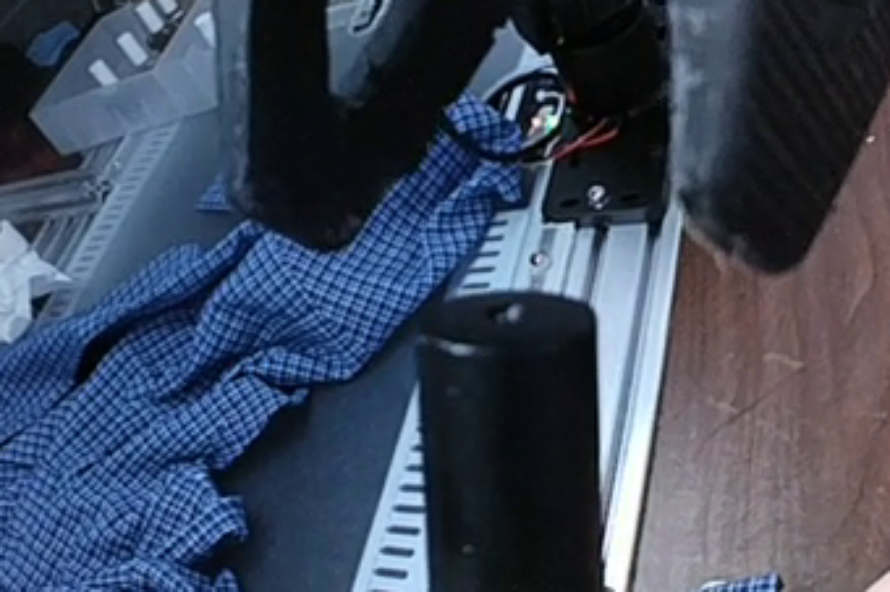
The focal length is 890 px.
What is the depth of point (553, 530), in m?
0.066
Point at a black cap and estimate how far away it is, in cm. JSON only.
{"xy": [509, 365], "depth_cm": 6.3}
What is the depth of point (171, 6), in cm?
83.5
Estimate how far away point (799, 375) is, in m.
0.377
